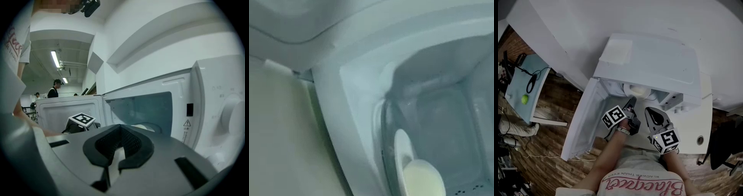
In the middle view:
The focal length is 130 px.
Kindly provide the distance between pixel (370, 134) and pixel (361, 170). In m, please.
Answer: Just about 0.03 m.
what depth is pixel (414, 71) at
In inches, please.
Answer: 9 in.
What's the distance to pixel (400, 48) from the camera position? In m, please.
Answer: 0.12 m or so.
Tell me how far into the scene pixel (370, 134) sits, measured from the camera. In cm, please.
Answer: About 12 cm.
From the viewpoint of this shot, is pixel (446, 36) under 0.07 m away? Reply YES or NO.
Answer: NO
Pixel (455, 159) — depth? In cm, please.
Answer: 27 cm, roughly.
